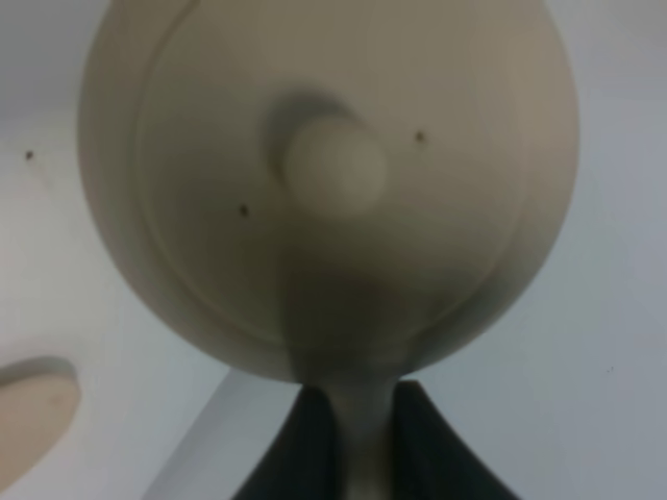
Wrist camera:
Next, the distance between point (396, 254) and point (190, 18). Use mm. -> About 74 millimeters apart.
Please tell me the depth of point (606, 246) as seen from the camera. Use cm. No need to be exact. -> About 42 centimeters from the camera.
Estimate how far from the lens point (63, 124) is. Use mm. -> It's 208 millimeters away.
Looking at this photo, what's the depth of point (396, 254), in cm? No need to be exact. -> Roughly 16 centimeters from the viewpoint.
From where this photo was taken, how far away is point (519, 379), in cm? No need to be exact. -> 47 centimeters from the camera.
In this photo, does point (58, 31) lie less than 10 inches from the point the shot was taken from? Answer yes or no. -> yes
